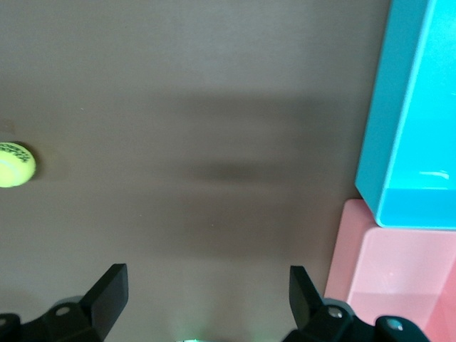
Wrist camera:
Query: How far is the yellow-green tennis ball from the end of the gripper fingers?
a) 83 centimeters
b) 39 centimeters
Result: b
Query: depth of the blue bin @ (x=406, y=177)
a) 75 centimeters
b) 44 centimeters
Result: b
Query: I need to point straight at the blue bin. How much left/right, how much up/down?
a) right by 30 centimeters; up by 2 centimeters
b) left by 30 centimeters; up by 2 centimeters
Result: a
